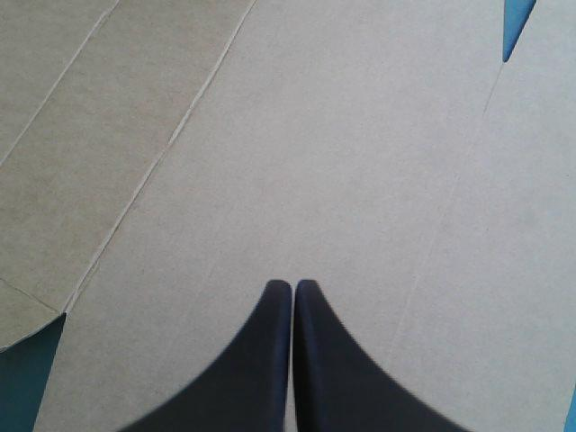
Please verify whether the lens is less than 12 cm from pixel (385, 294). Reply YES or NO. NO
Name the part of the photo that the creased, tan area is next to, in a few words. the larger plain greyish panel
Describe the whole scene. A large, plain greyish-beige surface that looks like cardboard fills most of the view, with pale crease lines and a browner section at the upper left. Patches of blue and dark teal show at some of the edges. Two dark, tapered gripper fingers, held close together, reach in from the bottom.
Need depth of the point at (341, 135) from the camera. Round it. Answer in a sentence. Measured from the camera, the point at (341, 135) is 30 cm away.
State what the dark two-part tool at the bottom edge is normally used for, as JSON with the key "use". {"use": "gripping and picking up objects"}
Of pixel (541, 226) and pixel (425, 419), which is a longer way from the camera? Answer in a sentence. Of pixel (541, 226) and pixel (425, 419), the more distant from the viewpoint is pixel (541, 226).
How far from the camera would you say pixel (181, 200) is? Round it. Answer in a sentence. In camera coordinates, pixel (181, 200) has a depth of 29 cm.
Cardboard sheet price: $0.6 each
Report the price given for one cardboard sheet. $0.6
